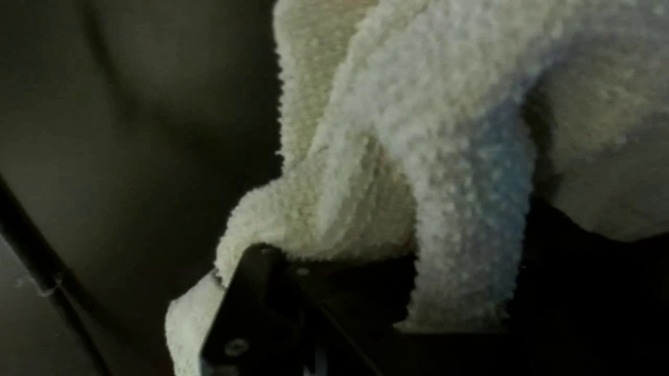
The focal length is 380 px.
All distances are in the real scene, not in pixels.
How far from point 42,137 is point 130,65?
64mm

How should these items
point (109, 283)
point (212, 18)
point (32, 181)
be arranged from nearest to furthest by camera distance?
point (212, 18) < point (32, 181) < point (109, 283)

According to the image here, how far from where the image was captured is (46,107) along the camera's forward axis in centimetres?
15.7

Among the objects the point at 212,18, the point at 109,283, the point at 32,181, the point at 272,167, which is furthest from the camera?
the point at 109,283

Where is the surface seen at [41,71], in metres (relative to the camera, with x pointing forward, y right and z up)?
(0.148, -0.114, 0.046)

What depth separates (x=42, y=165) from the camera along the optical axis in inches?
6.94

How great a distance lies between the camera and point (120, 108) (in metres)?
0.151

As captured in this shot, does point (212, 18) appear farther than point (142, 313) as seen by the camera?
No

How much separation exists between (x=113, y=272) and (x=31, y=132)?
8.7 centimetres

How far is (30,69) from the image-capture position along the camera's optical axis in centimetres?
14.8

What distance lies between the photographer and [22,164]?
0.177 metres

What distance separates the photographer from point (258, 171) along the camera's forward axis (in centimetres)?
15.6

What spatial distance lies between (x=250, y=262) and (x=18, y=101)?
0.413ft

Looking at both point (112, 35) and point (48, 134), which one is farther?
point (48, 134)

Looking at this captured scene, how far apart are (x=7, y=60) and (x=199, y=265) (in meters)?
0.116

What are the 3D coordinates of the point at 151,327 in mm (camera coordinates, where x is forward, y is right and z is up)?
(242, -117, -87)

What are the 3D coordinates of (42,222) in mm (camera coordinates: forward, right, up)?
(200, -154, -17)

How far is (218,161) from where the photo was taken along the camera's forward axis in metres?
0.156

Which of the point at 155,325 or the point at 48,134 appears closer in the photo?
the point at 48,134

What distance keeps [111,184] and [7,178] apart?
2.21 inches

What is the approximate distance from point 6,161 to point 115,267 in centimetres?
7.2

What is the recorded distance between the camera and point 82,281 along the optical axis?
226 millimetres

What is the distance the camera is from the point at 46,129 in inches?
6.43
